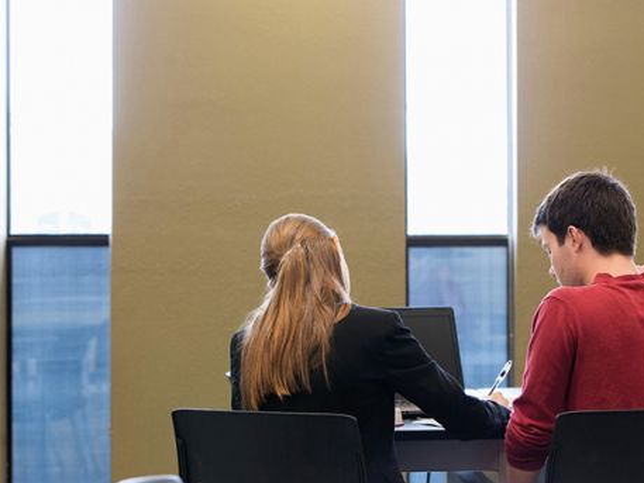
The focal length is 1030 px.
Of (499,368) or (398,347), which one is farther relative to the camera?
(499,368)

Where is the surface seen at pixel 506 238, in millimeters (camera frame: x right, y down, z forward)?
(899, -14, 5005)

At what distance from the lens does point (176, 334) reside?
476cm

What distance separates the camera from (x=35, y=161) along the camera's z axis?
16.3 feet

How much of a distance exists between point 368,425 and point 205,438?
1.44 feet

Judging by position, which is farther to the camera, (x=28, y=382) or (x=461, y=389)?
(x=28, y=382)

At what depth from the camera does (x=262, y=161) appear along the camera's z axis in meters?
4.81

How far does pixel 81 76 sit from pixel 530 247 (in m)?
2.30

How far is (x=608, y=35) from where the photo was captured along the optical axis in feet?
16.0

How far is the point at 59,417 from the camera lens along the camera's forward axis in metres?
4.93

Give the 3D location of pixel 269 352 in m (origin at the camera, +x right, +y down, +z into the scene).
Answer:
(-0.12, 0.25, 2.35)

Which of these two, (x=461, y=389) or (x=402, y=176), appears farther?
(x=402, y=176)

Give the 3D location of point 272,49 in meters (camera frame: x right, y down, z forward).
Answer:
(-0.23, -0.89, 4.83)

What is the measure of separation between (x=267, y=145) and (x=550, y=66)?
139 centimetres

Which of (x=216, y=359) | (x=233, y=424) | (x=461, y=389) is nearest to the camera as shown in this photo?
(x=233, y=424)

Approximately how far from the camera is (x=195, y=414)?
210cm

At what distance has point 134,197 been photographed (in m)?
4.77

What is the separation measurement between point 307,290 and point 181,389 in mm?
2517

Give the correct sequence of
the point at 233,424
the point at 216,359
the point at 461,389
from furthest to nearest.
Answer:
the point at 216,359 → the point at 461,389 → the point at 233,424

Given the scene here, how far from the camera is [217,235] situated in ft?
15.7

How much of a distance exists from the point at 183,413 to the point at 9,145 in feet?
10.5

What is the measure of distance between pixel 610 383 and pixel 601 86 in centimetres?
291

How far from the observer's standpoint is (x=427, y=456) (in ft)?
9.05
